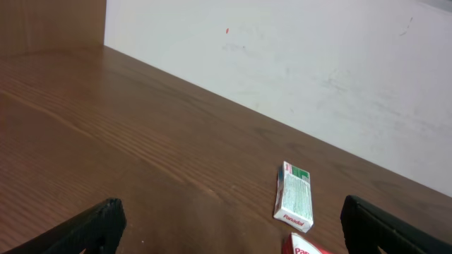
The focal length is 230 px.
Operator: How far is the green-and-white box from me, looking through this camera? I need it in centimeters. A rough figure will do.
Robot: 33
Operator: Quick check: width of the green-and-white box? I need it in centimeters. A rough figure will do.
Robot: 5
